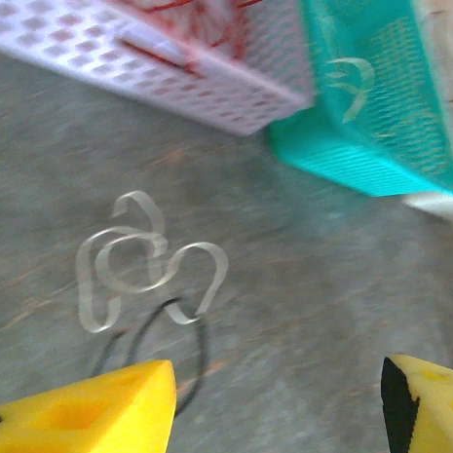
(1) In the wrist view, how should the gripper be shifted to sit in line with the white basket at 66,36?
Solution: left 130 millimetres / up 80 millimetres
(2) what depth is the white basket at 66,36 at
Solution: 232 millimetres
